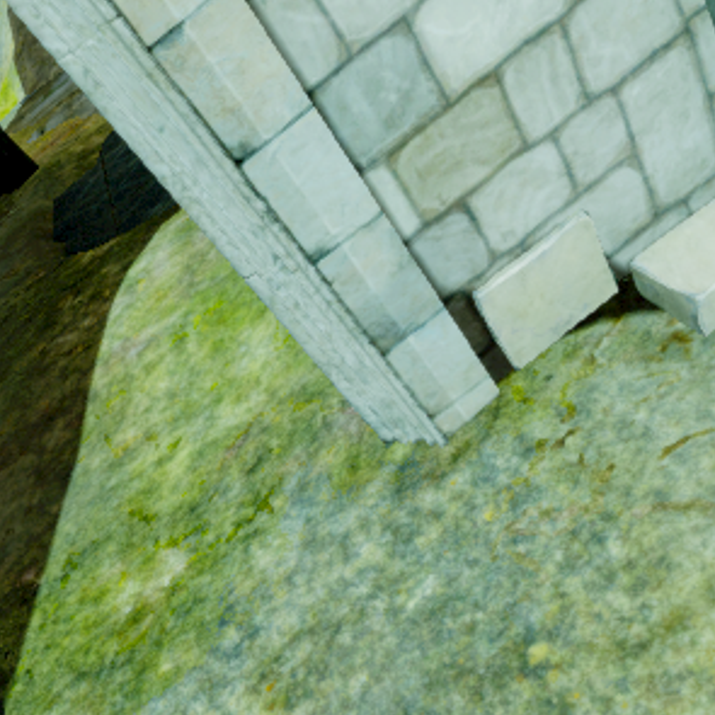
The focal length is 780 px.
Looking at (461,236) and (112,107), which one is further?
(461,236)

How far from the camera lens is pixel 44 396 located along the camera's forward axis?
21.1 feet

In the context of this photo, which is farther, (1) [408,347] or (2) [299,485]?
(2) [299,485]

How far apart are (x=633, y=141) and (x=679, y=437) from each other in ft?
4.06

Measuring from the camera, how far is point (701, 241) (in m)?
3.12

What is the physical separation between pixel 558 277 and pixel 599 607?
1450 millimetres

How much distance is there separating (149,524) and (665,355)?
2949 millimetres

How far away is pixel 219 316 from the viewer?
576 centimetres

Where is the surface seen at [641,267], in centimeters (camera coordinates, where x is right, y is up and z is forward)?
(117, 35, 320)

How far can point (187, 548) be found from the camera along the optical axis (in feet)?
13.3

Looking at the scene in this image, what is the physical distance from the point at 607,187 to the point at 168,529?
9.36ft

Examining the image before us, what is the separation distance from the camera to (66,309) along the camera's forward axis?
7.61 m

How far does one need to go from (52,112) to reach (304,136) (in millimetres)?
16336

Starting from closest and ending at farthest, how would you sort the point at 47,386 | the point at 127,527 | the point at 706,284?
the point at 706,284
the point at 127,527
the point at 47,386

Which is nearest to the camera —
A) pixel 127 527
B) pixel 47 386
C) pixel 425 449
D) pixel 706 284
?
pixel 706 284

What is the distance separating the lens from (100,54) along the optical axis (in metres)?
2.58

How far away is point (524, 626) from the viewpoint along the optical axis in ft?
8.43

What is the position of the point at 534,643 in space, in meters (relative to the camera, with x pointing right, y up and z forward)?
(0.60, -0.98, 2.50)

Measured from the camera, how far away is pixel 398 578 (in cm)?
308

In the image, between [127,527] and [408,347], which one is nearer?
[408,347]

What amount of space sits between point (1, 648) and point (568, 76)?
400 centimetres

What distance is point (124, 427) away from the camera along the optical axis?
5.38m

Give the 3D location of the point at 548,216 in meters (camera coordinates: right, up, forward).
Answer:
(0.80, 0.56, 3.26)
